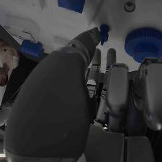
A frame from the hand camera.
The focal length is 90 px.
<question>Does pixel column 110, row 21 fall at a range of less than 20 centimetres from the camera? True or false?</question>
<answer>True</answer>
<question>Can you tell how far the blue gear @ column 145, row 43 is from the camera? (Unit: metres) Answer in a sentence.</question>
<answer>Seen from the camera, the blue gear @ column 145, row 43 lies at a depth of 0.095 metres.</answer>
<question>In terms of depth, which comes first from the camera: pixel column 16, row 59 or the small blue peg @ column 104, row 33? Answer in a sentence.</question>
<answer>Of pixel column 16, row 59 and the small blue peg @ column 104, row 33, the camera is closer to the small blue peg @ column 104, row 33.</answer>
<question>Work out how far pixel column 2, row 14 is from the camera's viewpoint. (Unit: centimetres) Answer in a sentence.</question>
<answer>Looking through the camera, pixel column 2, row 14 is about 12.6 centimetres away.</answer>
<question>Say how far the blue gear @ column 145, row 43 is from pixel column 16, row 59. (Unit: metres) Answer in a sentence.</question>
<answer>The estimated distance from pixel column 16, row 59 to the blue gear @ column 145, row 43 is 1.488 metres.</answer>
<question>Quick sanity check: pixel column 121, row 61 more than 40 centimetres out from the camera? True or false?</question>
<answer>False</answer>
